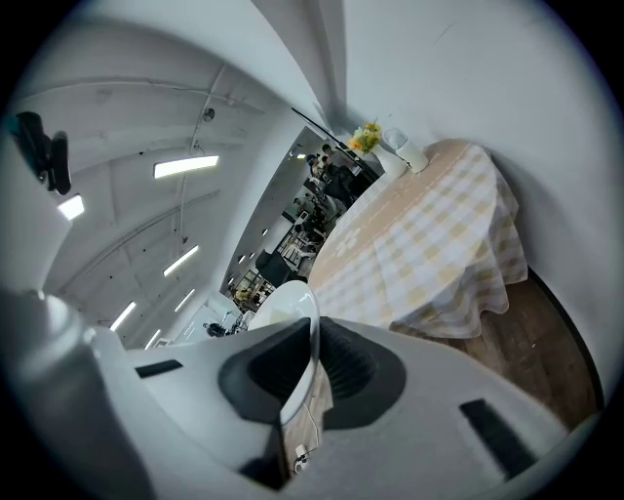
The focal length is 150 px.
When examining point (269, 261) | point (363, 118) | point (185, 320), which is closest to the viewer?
point (363, 118)

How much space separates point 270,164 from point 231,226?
2211 millimetres

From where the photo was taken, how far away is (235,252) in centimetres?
455.7

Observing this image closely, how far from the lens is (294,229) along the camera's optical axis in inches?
174.80

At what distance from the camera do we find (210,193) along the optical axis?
335.7 centimetres

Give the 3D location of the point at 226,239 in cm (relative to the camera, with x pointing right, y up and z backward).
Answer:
(-278.5, 17.3, -437.8)

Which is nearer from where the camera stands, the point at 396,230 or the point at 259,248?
the point at 396,230

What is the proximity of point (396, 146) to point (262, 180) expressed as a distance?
3527 mm

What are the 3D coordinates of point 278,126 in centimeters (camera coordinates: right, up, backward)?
(-75.5, 263.9, -270.3)

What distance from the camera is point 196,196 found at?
291.9 cm

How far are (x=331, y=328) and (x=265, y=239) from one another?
488.3 centimetres

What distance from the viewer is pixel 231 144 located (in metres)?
2.72

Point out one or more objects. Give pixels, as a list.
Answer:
- plate [289, 305]

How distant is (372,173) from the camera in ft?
4.08

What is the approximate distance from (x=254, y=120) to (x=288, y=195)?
2.26m

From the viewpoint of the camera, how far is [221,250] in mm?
4551

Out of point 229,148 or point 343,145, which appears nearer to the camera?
point 343,145

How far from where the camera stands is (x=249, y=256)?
4.62 m
